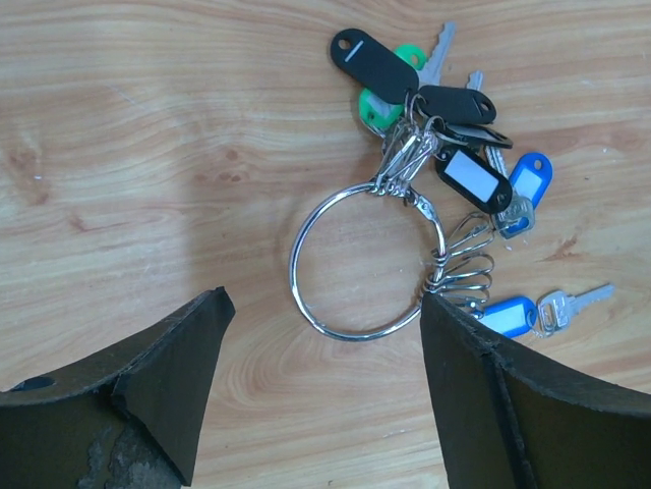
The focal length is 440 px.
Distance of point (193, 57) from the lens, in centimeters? 20.7 centimeters from the camera.
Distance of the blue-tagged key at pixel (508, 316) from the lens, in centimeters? 24.7 centimeters from the camera.
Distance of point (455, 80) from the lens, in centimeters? 23.4 centimeters from the camera.
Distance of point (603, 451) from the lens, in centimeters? 5.3 centimeters from the camera.
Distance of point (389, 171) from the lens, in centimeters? 21.0 centimeters from the camera.
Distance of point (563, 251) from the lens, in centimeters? 25.6 centimeters from the camera.
